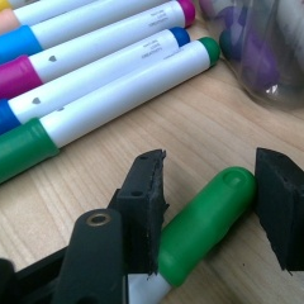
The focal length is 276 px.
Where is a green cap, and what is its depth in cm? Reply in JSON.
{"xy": [204, 214], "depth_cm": 9.4}
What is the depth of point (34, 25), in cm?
13.9
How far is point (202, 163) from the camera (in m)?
0.12
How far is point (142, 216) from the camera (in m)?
0.07
